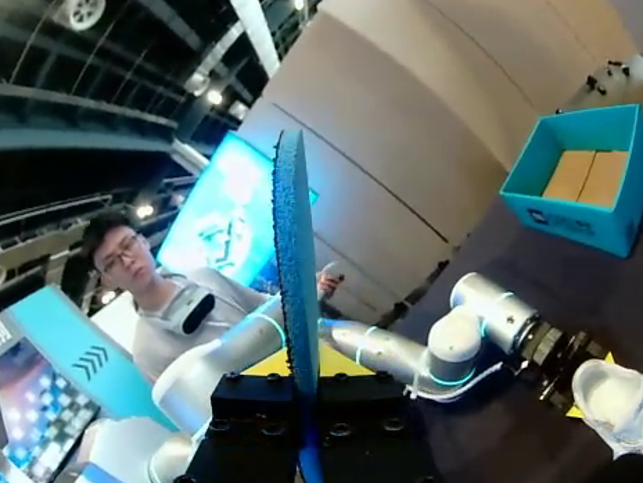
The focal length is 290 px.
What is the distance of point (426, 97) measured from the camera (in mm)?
1482

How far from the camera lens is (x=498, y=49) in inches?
58.19

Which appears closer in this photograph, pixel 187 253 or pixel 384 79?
pixel 384 79

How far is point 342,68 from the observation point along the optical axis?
150.7 centimetres

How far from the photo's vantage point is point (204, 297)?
713mm

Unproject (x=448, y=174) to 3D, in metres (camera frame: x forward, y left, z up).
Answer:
(1.736, -0.825, 0.431)

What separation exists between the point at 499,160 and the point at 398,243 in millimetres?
938

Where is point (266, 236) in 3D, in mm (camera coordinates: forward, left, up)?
(1727, 327, 29)

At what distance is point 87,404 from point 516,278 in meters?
4.33

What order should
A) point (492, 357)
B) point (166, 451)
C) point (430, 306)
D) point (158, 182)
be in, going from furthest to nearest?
point (158, 182)
point (430, 306)
point (492, 357)
point (166, 451)

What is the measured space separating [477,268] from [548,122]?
49.5cm

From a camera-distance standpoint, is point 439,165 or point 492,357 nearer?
point 492,357

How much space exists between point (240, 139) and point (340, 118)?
0.63 m

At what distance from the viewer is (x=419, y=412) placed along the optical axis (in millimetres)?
610

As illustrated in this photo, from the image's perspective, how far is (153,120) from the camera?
5.56 metres

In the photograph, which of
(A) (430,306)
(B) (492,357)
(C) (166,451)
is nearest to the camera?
(C) (166,451)

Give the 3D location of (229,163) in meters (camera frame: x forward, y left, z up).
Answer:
(1.586, 0.530, 0.452)

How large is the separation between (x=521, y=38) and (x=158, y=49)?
6182 mm

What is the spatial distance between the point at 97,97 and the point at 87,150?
3.471ft

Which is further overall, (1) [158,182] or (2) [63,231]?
(1) [158,182]

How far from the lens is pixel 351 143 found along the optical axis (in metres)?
1.79

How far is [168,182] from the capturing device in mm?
6242

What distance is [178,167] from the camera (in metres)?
6.11
